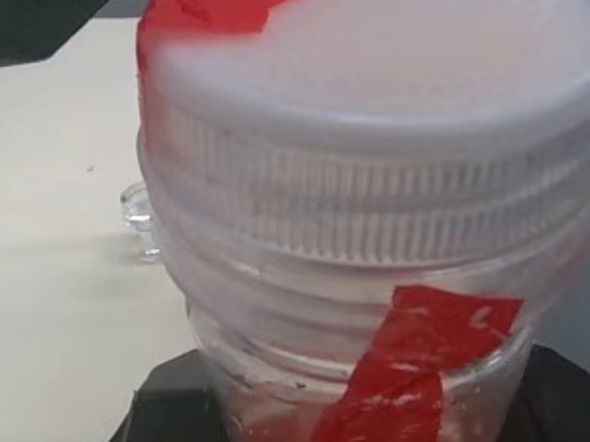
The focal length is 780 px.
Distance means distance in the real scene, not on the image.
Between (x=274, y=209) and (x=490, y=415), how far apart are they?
0.027 m

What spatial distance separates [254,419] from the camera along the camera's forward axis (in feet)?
0.211

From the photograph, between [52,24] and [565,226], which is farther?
[52,24]

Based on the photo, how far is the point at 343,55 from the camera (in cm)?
5.7

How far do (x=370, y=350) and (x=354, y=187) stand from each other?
1.3 centimetres

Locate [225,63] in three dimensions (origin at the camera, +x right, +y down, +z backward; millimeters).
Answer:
(-5, -11, -56)

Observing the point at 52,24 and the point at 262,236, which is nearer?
the point at 262,236

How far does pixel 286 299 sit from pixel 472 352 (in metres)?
0.015

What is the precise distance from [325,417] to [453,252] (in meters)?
0.018

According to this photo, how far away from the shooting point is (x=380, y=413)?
0.196 ft

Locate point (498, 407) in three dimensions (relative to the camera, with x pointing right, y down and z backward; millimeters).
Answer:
(17, 16, -63)

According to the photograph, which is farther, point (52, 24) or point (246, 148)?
point (52, 24)

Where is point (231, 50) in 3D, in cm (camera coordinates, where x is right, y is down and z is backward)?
(-0.5, -1.2, -5.7)

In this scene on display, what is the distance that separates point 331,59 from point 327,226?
0.013 metres

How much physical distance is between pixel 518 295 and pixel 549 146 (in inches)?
0.46

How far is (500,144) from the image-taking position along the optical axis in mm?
51

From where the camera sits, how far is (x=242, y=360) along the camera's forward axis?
0.199 feet

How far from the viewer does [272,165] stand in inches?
2.05

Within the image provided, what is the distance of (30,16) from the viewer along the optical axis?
0.265 ft

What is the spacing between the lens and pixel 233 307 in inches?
2.26

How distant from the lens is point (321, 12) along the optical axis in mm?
62
